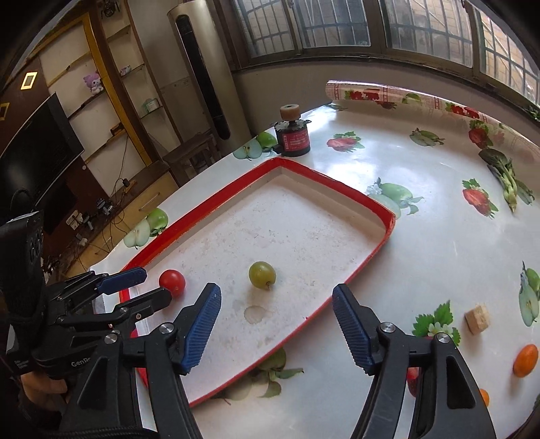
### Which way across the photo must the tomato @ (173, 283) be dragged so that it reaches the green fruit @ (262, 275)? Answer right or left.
right

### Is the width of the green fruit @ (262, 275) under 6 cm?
yep

